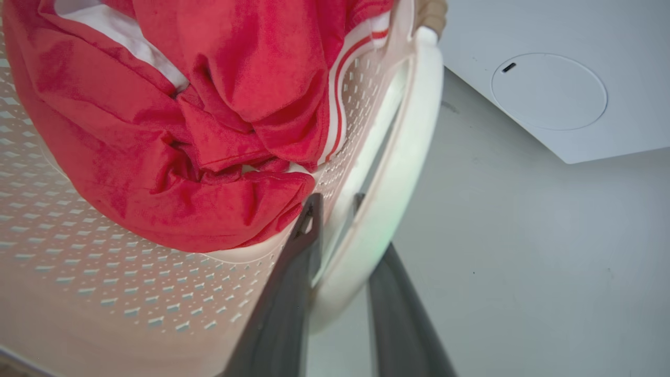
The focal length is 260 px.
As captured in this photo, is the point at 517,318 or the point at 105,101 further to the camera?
the point at 517,318

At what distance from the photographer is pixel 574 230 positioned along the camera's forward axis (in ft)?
0.896

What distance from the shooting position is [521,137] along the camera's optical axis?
281mm

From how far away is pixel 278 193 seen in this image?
0.195 meters

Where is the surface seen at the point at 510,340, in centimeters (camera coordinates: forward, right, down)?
(25.5, 18.1, 15.8)

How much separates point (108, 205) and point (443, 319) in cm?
30.7

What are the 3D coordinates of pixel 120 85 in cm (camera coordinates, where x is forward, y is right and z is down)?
(19.5, -16.4, -7.8)

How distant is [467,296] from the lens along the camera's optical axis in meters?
0.258

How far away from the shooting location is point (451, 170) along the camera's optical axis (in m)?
0.272

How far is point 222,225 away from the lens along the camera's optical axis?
193 millimetres

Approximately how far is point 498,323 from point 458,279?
6.1cm

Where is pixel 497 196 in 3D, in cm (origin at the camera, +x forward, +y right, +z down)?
(27.2, 17.4, 1.1)

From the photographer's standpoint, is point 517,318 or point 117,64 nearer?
point 117,64

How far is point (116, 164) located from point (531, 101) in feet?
1.307

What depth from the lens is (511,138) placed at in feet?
0.917

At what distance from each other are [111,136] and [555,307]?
443mm

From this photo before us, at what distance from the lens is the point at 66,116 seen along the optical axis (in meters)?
0.193

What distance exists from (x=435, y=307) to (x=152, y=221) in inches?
10.37

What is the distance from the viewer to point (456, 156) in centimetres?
27.4

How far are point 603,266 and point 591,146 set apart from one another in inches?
5.25

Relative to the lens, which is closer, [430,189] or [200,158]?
[200,158]
